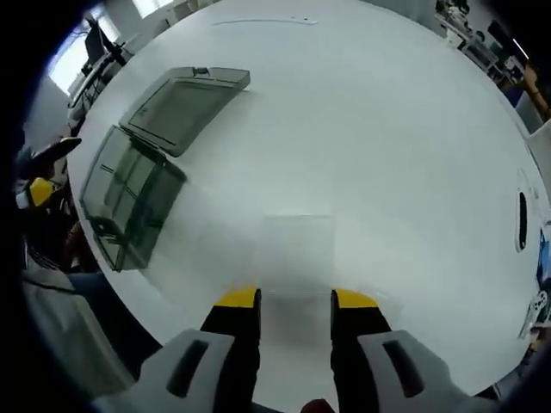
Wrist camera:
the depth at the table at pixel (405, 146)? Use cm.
15.5 cm
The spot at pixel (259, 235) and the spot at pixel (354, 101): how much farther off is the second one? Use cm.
2.4 cm
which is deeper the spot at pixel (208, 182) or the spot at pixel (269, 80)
the spot at pixel (269, 80)
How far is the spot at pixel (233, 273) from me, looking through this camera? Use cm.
13.9 cm
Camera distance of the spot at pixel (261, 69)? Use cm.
18.8 cm
